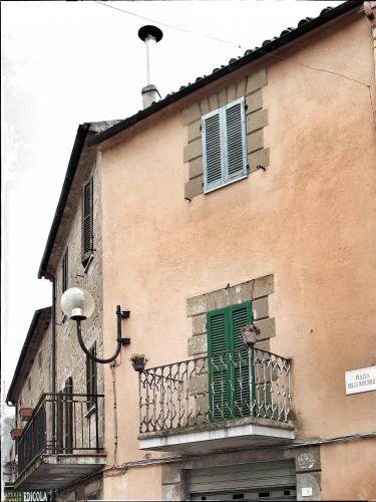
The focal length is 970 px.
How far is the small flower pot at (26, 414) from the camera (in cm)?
1892.2
